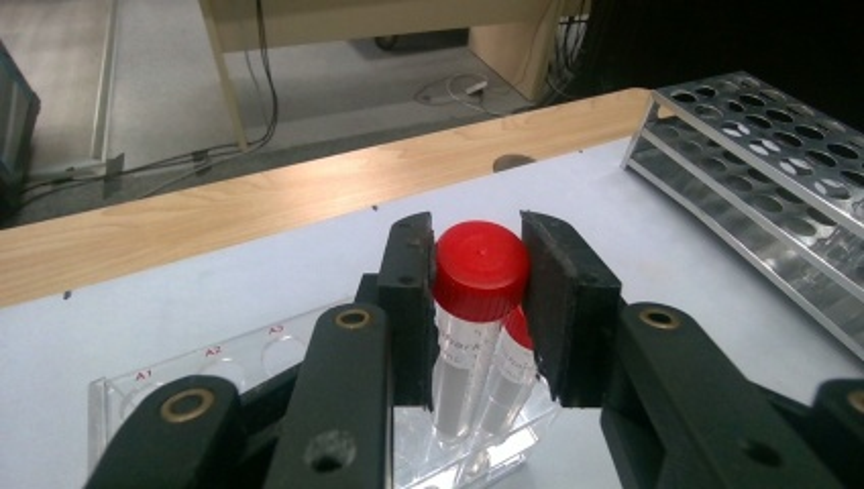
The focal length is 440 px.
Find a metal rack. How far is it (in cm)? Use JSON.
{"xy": [754, 159], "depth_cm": 28.5}
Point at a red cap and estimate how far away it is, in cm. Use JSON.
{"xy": [481, 253], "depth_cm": 10.3}
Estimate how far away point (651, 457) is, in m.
0.07
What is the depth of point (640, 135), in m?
0.36
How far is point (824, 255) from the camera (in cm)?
26.5
